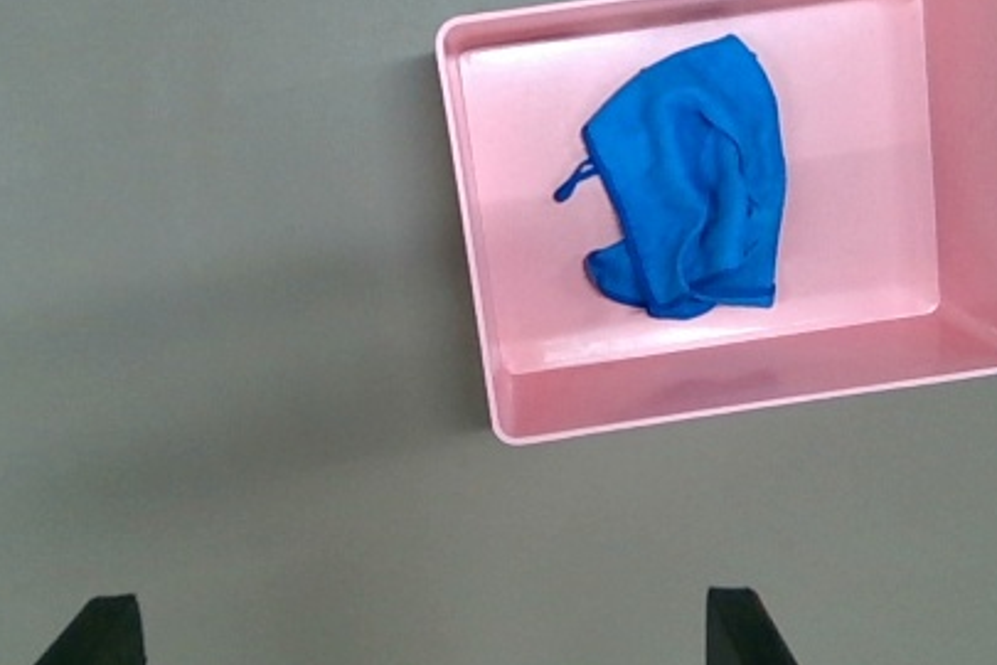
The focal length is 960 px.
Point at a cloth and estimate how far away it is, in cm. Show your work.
Position in the image: (688, 141)
Opposite edges: (652, 64), (690, 315)
Size in pixels = √((690 - 652)² + (315 - 64)²) = 254 px
Real size ≈ 15.9 cm
Distance = focal length · real size / size in pixels = 960 · 15.9 / 254 = 60.1 cm
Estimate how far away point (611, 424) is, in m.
0.547
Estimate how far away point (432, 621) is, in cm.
66.9
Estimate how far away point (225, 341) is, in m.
0.628
